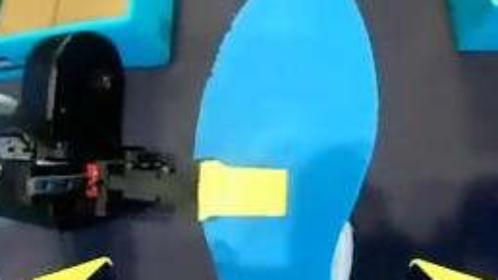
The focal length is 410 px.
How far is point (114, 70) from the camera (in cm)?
23.1
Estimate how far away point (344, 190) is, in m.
0.187
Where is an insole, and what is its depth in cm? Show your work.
Pixel: (284, 91)
Opposite edges: (199, 170), (355, 199)
Size in pixels = √((355 - 199)² + (199 - 170)²) = 159 px
Actual size ≈ 7.4 cm
Depth = focal length · actual size / size in pixels = 410 · 7.4 / 159 = 19.1 cm
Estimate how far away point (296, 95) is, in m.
0.195
